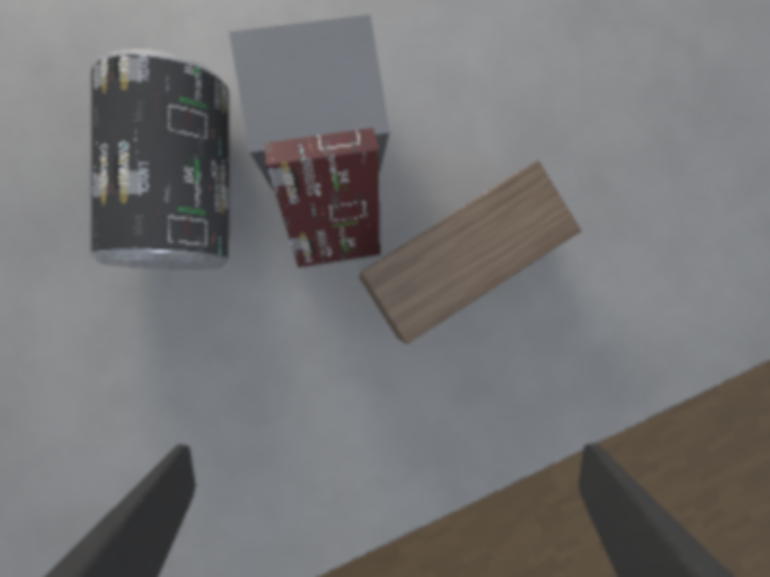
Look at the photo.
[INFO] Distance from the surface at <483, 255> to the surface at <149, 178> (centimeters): 18.6
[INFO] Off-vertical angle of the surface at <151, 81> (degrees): 80
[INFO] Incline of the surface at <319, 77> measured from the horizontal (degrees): 0
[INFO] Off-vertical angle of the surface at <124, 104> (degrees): 78
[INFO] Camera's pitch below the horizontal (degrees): 85
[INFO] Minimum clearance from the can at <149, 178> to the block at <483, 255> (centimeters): 7.9
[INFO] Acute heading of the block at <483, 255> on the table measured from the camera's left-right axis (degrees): 33
